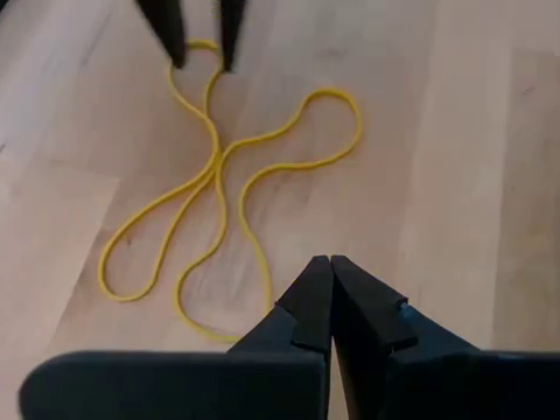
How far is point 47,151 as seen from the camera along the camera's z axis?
198 mm

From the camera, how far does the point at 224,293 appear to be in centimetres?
17.2

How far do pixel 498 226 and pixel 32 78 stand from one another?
0.258m

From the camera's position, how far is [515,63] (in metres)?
0.211

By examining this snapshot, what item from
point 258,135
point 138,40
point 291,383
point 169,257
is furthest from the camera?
point 138,40

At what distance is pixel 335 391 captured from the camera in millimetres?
157

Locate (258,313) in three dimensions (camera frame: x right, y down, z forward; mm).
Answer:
(-9, 46, 169)

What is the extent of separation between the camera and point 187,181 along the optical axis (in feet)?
0.625

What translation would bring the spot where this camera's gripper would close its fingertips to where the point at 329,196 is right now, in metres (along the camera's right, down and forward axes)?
(0.010, -0.027, 0.077)

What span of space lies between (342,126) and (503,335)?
0.125m

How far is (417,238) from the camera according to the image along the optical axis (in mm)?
178

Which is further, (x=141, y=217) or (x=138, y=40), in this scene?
(x=138, y=40)

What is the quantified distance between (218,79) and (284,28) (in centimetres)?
5.2

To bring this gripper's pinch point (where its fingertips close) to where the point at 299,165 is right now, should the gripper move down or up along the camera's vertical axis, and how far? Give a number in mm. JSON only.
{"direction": "up", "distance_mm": 43}

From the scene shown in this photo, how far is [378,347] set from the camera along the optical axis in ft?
0.210

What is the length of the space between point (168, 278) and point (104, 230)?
40mm

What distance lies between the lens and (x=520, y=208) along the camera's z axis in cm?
18.2

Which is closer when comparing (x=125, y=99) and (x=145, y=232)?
(x=145, y=232)

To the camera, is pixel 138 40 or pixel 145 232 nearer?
pixel 145 232

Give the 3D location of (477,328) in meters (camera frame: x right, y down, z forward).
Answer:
(0.088, 0.053, 0.163)

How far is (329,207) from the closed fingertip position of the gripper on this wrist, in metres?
0.079

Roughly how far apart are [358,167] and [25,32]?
207 mm

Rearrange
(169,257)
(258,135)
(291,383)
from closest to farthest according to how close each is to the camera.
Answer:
1. (291,383)
2. (169,257)
3. (258,135)

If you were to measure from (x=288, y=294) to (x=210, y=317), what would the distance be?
100mm

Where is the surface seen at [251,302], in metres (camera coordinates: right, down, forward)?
(-0.013, 0.042, 0.170)

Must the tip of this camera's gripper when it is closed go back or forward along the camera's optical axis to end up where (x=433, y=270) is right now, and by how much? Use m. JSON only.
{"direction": "forward", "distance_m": 0.064}

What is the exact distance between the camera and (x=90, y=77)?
21.3 cm
